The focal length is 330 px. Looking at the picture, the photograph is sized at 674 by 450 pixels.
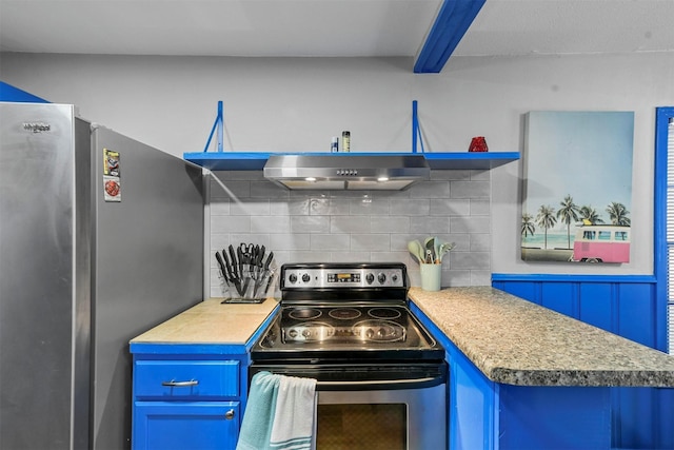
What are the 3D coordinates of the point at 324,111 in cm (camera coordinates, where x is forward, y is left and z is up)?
(211, 8, 72)

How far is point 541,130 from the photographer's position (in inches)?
79.5

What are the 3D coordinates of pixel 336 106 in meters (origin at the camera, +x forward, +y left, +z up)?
(2.11, 0.00, 0.75)

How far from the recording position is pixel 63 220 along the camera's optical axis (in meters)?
1.12

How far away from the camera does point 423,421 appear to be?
4.13ft

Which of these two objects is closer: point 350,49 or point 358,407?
point 358,407

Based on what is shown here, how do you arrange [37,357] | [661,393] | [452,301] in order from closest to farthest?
[37,357] < [452,301] < [661,393]

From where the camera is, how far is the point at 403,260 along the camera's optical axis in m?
2.10

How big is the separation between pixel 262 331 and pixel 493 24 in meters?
1.98

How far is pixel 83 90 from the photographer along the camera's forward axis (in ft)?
6.85

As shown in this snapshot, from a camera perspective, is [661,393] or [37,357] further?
[661,393]

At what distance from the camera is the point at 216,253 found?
6.84 feet

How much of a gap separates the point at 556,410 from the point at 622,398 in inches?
63.1

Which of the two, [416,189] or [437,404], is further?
[416,189]

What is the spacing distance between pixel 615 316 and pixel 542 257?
553mm

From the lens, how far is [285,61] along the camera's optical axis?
211 cm

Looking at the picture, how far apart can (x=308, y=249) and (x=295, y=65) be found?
1.16 metres

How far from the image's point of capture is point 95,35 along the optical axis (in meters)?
1.88

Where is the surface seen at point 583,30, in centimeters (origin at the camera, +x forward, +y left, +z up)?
(183, -136, 107)

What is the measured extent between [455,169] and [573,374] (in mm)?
1470

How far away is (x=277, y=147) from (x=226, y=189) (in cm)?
42

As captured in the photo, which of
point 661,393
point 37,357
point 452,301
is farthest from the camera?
point 661,393

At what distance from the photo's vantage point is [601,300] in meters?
2.02
